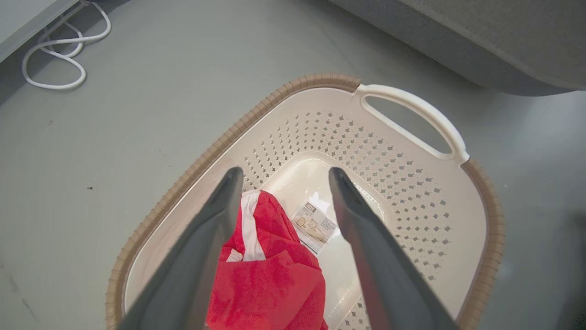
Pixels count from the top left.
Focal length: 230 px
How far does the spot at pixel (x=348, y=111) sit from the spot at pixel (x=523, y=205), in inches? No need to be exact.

I'd say 13 inches.

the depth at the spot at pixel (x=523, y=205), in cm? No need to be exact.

About 34 centimetres from the camera.

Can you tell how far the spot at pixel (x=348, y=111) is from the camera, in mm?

The spot at pixel (x=348, y=111) sits about 242 millimetres away.

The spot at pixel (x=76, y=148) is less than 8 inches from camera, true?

No

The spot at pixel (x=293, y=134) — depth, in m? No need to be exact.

About 0.28 metres.

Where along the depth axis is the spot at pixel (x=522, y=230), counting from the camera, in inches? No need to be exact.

Its depth is about 13 inches.

